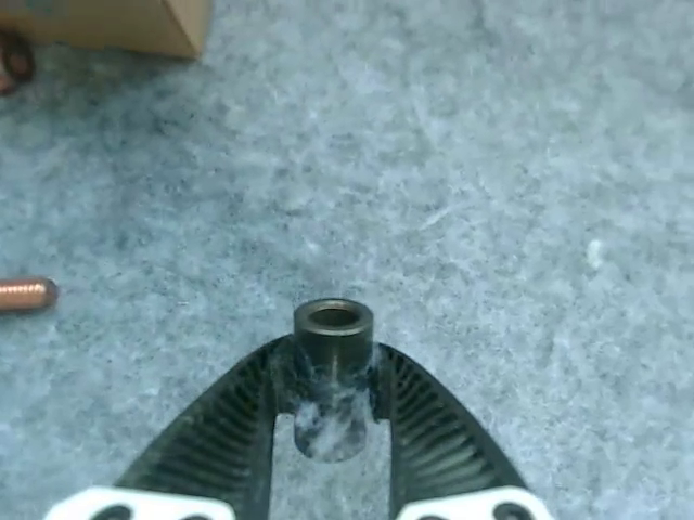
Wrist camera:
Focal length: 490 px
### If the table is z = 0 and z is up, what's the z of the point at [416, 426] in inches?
2.3 in

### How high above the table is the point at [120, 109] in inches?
0.0 in

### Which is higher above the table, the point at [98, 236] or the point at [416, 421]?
the point at [416, 421]

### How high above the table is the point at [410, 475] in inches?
2.8 in

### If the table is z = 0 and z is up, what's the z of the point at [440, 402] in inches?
2.1 in

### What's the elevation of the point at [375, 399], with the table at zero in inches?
1.7 in

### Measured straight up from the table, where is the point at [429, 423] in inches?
2.3 in

